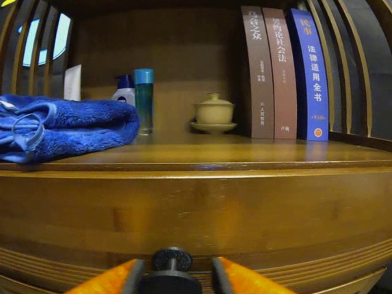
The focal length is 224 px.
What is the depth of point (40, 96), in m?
0.271
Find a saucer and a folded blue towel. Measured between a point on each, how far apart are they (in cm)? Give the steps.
Saucer: at (214, 127), depth ≈ 38.5 cm
Folded blue towel: at (49, 127), depth ≈ 16.8 cm
Gap in the image plane ≈ 17.9 cm
Depth gap = 38.5 − 16.8 = 21.7 cm
Distance = √(gap in the image plane² + depth gap²) = √(17.9² + 21.7²) = 28.1 cm
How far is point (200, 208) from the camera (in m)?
0.133
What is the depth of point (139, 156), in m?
0.176
